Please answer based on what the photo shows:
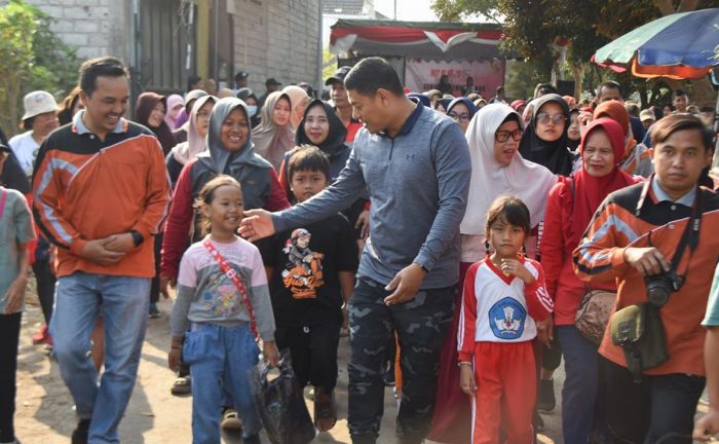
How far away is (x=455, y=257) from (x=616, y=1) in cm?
1445

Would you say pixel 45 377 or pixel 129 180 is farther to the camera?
pixel 45 377

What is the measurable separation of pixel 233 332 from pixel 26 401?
199cm

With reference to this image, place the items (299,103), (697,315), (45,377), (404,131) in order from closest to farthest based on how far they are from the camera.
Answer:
1. (697,315)
2. (404,131)
3. (45,377)
4. (299,103)

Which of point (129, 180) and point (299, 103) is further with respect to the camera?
point (299, 103)

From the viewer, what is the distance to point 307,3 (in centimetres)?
2456

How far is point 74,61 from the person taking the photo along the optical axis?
1202cm

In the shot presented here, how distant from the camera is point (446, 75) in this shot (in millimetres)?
26484

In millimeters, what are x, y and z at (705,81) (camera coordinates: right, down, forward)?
(6137, -2489, 13750)

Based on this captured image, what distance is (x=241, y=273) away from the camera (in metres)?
4.18

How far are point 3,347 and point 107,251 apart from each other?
77cm

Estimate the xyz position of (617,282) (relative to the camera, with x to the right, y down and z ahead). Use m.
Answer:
(1.24, 0.29, 3.71)

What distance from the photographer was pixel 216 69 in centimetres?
1703

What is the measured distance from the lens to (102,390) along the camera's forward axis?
4.17 meters

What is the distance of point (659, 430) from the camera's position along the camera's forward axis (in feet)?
10.5

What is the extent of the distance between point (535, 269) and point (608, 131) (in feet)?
2.74

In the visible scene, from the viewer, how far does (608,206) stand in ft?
11.5

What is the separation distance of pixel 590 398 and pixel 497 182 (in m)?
1.35

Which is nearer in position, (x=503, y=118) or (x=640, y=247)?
(x=640, y=247)

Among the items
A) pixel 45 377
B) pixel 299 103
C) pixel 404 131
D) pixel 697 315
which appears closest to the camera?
pixel 697 315

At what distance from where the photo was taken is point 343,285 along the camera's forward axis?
16.1 feet

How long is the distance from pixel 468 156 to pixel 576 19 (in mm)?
16153

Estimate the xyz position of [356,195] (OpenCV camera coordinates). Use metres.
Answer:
(-0.01, -0.15, 4.46)
